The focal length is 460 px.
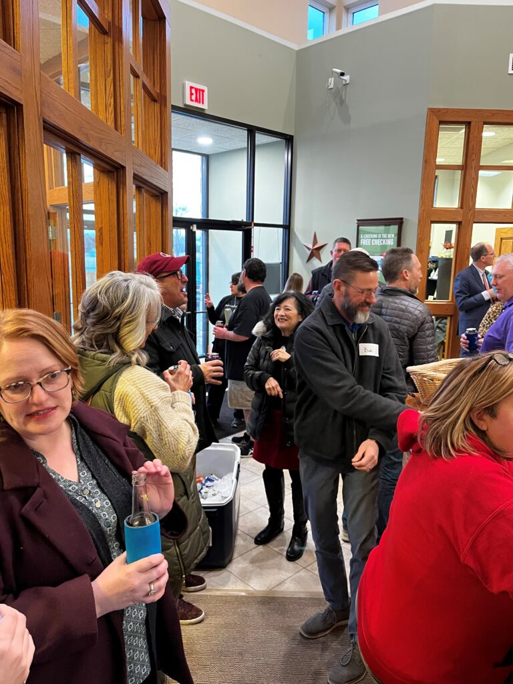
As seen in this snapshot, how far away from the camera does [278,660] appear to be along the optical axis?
6.86ft

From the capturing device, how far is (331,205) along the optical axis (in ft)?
23.1

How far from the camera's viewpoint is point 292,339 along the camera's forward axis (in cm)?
283

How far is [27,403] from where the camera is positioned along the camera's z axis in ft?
3.30

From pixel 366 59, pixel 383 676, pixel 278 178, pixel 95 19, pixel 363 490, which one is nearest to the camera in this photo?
pixel 383 676

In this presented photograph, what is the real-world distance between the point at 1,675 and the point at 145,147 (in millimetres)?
3657

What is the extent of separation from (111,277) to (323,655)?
1914 millimetres

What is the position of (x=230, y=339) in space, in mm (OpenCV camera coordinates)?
(-243, -22, 4375)

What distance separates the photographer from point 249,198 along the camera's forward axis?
7242 mm

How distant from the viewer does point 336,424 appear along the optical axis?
2.08 m

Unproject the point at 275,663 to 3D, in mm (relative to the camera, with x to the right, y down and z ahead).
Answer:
(85, 1440, 2076)

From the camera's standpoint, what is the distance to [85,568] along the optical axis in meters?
1.01

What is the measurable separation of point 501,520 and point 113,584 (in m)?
0.83

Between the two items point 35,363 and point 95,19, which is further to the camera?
point 95,19

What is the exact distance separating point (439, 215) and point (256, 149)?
10.0 ft

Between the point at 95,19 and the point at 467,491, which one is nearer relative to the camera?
the point at 467,491

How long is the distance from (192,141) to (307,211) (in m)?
2.04

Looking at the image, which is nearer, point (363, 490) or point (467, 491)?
point (467, 491)

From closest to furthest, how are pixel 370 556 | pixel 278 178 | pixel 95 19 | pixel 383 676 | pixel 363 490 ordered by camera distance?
pixel 383 676 < pixel 370 556 < pixel 363 490 < pixel 95 19 < pixel 278 178

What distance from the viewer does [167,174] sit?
3926 millimetres

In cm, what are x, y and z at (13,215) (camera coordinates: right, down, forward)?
(-83, -43, 158)

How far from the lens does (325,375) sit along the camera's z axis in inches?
79.1

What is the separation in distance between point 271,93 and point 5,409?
23.4 ft
